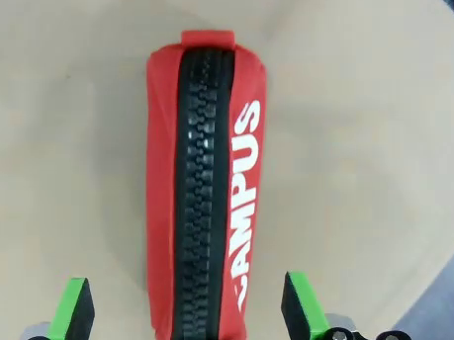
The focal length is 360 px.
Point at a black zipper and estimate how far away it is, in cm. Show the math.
Location: (207, 69)
Opposite edges: (175, 203), (226, 206)
Size in pixels = √((226 − 175)² + (206 − 203)²) = 51 px
Actual size ≈ 2.6 cm
Depth = focal length × actual size / size in pixels = 360 × 2.6 / 51 = 18.4 cm
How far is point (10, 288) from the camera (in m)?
0.315
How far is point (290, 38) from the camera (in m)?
0.252
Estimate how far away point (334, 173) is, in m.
0.272
